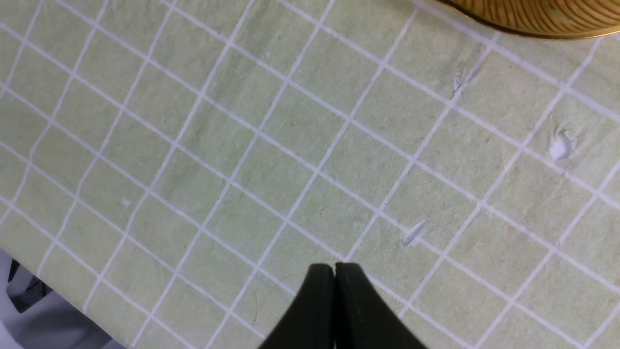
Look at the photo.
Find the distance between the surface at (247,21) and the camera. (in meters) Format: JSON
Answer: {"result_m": 0.290}
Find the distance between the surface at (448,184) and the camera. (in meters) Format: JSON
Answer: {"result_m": 0.272}
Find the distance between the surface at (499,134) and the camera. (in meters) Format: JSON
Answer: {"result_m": 0.263}
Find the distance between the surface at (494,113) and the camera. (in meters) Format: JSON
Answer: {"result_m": 0.262}
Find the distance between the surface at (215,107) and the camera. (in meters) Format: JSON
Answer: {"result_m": 0.301}
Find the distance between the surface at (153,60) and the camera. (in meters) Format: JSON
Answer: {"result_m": 0.308}
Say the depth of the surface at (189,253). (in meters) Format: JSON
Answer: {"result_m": 0.316}
